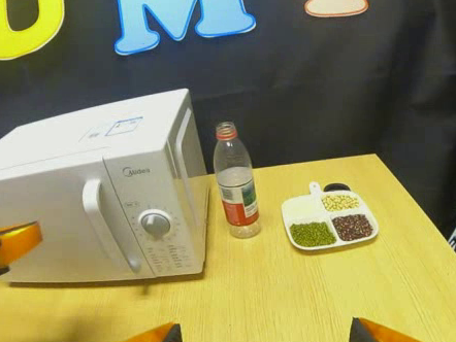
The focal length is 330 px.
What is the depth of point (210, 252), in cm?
54.4
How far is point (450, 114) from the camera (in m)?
0.718
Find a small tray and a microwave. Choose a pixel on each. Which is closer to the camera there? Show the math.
Small tray: at (303, 208), depth ≈ 60.3 cm
Microwave: at (92, 172), depth ≈ 37.4 cm
Depths: 37.4 < 60.3
Answer: microwave
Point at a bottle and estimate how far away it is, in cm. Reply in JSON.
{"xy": [234, 177], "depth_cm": 51.1}
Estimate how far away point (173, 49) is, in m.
0.680
